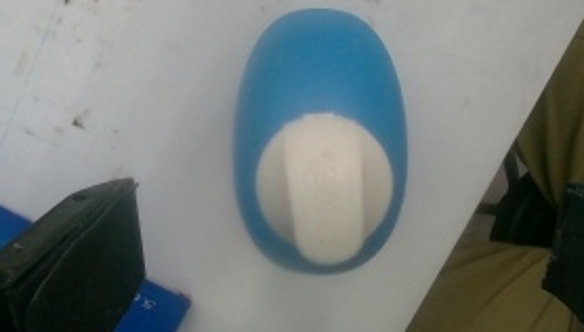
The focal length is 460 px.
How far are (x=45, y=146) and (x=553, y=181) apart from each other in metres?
0.46

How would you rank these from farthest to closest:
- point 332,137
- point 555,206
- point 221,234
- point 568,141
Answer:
point 555,206 > point 568,141 > point 221,234 > point 332,137

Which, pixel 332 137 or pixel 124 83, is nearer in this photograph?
pixel 332 137

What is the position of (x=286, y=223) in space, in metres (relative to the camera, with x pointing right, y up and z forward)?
(-0.001, -0.013, 0.106)

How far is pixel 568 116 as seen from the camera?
422mm

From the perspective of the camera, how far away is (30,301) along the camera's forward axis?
62mm

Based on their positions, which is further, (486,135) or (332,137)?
(486,135)

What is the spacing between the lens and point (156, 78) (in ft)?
0.95

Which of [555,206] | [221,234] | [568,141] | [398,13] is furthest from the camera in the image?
[555,206]

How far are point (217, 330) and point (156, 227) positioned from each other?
8.2cm

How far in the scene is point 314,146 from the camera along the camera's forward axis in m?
0.10

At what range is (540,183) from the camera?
480 mm

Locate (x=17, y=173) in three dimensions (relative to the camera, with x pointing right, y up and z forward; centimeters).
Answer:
(-18.1, -0.5, 30.0)

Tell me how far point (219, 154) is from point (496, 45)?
0.19m

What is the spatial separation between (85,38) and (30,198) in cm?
11.2

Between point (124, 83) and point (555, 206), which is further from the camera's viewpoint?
point (555, 206)

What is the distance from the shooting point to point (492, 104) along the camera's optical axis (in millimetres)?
287

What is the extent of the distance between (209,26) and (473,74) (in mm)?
169

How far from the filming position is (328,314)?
1.014 feet

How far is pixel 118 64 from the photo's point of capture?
0.947ft

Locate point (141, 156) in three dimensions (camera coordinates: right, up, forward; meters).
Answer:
(-0.098, 0.006, 0.297)

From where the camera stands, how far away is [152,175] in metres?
0.30
